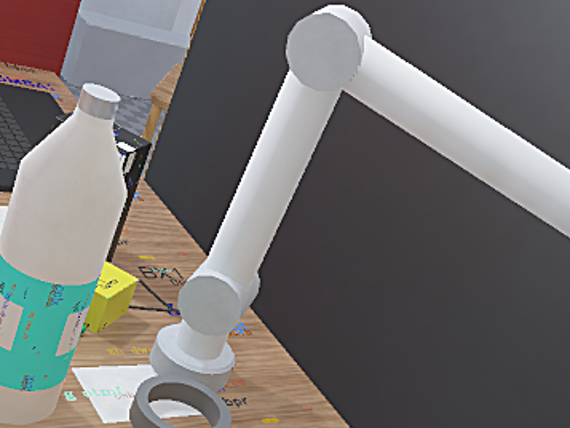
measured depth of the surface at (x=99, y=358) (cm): 96.0
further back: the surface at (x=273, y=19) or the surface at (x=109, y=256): surface at (x=273, y=19)
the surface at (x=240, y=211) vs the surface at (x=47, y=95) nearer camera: surface at (x=240, y=211)
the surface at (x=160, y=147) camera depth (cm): 188.9
